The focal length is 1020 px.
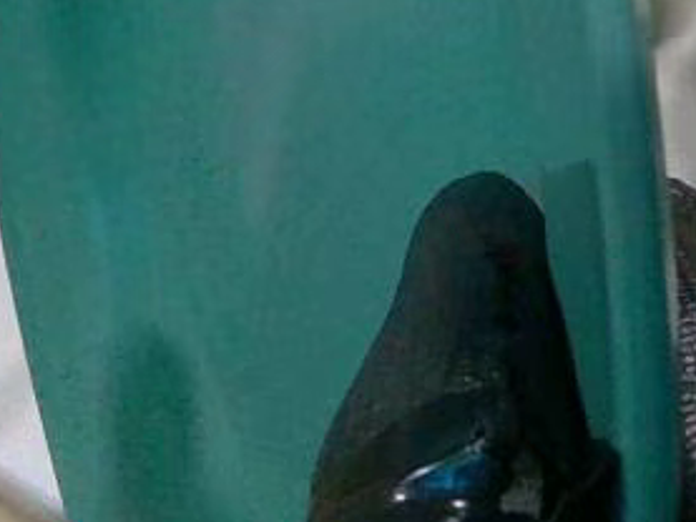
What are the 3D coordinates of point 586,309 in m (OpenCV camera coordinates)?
(0.016, 0.003, 0.069)

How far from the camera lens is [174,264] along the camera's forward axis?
20.4 cm

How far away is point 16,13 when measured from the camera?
210mm

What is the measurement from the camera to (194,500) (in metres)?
0.198

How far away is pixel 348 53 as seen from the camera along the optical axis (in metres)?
0.129

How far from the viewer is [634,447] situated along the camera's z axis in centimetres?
6.2

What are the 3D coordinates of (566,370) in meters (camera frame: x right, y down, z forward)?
(0.015, 0.007, 0.068)

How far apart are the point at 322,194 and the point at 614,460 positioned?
0.087 metres

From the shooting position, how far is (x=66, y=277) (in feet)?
0.732

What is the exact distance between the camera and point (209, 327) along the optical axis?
195mm

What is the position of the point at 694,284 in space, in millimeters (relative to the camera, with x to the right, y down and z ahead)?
(24, 2, 68)

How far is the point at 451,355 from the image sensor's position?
6.6 centimetres

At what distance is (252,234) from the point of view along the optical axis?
17.4 centimetres
